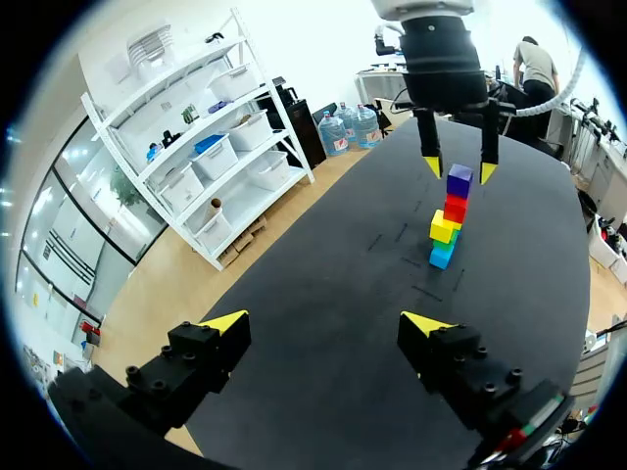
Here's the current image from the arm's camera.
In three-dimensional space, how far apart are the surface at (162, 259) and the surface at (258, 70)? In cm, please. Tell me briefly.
Roughly 215.2 centimeters in a straight line.
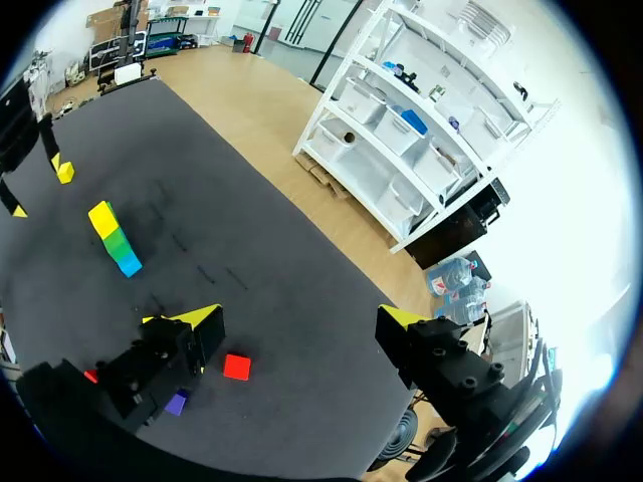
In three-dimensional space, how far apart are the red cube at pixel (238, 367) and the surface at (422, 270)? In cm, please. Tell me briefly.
Roughly 172.3 centimeters in a straight line.
